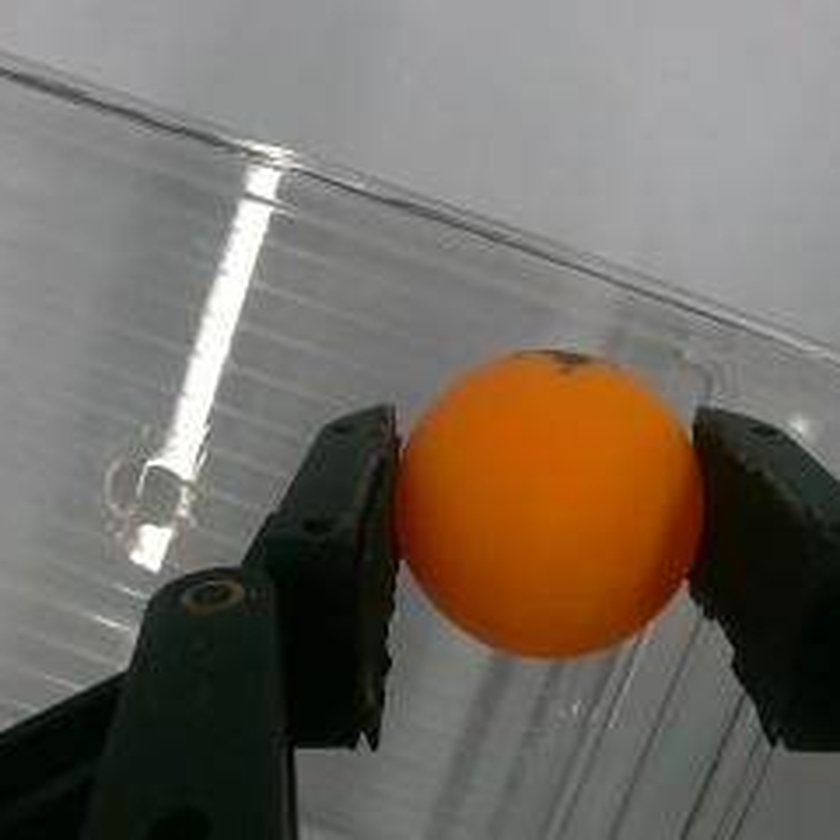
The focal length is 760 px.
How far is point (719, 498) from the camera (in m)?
0.088
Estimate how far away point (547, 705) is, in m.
0.199
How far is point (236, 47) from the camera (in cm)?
18.1
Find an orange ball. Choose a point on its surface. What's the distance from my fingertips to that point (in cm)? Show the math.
Where the fingertips would meet: at (544, 470), depth: about 11.4 cm
Orange ball: at (547, 481), depth: about 7.7 cm
Ahead = object depth - fingertip depth = 7.7 - 11.4 = -3.7 cm
Right of the fingertips: about -0.3 cm
Down from the fingertips: about -0.1 cm
Total distance = sqrt(ahead^2 + right^2 + down^2) = sqrt((-3.7)^2 + (-0.3)^2 + (-0.1)^2) = 3.7 cm
